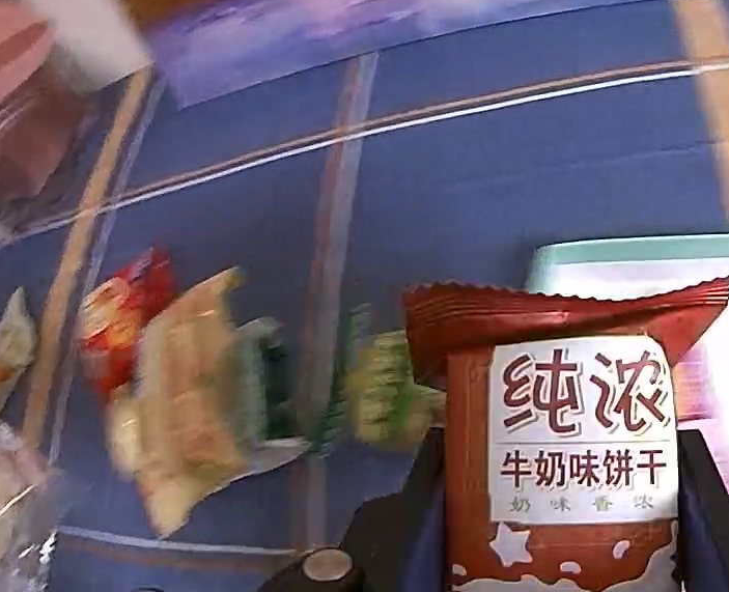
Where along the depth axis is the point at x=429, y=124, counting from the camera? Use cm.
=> That's 34 cm.
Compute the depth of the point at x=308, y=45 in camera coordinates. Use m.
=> It's about 0.40 m away.
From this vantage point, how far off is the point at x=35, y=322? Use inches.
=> It's roughly 17 in from the lens.
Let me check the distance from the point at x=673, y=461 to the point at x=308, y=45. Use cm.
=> approx 37 cm
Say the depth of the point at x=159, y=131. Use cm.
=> About 46 cm.
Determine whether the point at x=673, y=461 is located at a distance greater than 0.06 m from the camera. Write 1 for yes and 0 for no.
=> 1
